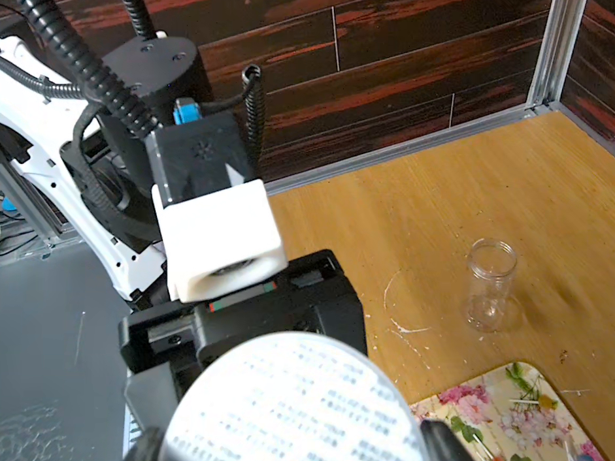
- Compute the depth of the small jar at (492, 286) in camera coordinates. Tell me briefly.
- Approximately 53.9cm.
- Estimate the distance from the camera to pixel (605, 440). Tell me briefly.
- 51.0cm, roughly.
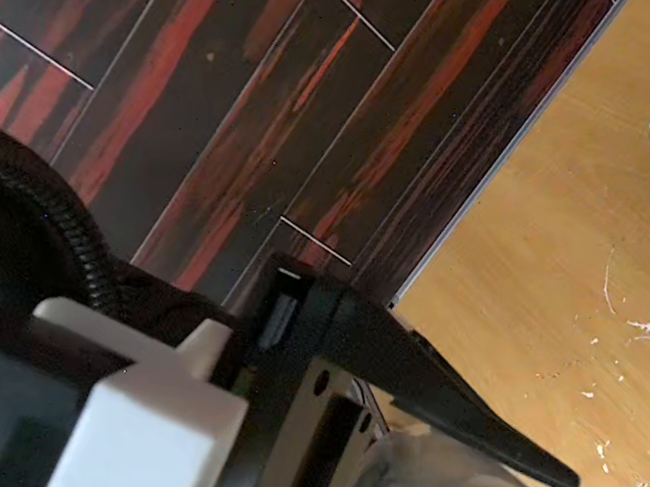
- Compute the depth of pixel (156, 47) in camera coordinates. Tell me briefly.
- Approximately 70.4cm.
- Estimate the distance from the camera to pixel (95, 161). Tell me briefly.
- 73.2cm, roughly.
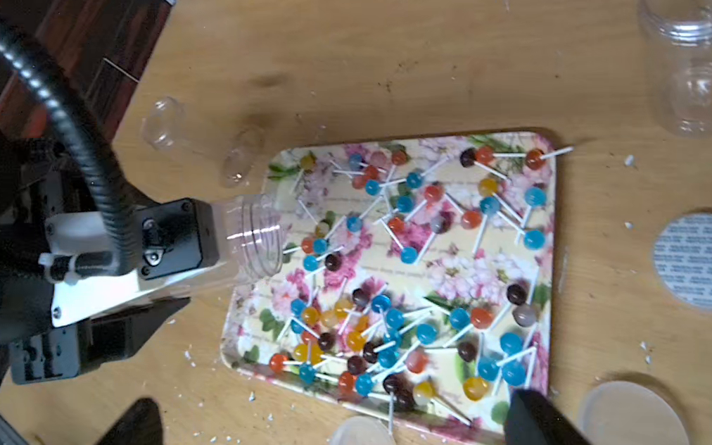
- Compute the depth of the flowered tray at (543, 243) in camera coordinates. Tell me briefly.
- Approximately 35.4cm.
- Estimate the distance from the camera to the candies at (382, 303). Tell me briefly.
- 39.7cm, roughly.
